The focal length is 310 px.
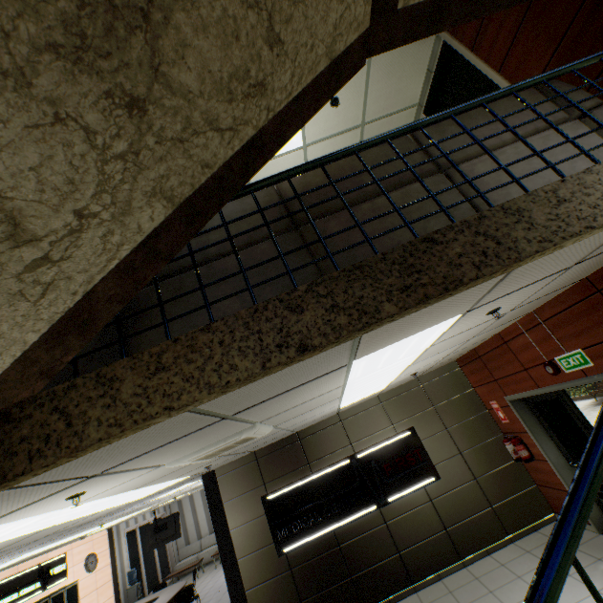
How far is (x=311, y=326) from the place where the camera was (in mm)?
1320

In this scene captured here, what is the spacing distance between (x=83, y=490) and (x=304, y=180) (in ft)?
10.00

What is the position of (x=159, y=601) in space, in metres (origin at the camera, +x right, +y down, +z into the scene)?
(-4.29, 9.03, 9.21)

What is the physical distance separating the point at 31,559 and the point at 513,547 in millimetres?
12892

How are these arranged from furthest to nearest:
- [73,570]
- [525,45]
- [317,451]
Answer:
[73,570]
[317,451]
[525,45]

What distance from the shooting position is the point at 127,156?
1174 millimetres

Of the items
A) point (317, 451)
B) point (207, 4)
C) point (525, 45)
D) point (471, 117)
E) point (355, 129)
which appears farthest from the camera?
point (317, 451)

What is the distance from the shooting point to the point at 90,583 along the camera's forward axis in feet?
35.0

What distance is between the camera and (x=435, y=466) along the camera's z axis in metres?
6.30

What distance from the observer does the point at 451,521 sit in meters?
5.91

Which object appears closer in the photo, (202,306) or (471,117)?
(202,306)

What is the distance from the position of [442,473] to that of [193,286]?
21.9ft

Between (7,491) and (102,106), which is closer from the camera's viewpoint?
(102,106)

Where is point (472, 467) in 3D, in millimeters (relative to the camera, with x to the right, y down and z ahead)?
(3474, 3376, 6239)

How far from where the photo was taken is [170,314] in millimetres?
1791

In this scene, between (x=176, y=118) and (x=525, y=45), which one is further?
(x=525, y=45)

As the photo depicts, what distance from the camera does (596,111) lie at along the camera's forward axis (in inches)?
84.4

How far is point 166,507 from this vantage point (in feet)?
54.6

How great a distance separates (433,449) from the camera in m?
6.43

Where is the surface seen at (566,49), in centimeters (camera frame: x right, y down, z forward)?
(244, -232, 282)

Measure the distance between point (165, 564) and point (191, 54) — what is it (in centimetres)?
2061

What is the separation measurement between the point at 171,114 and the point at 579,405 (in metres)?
21.8

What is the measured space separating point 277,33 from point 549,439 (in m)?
7.09
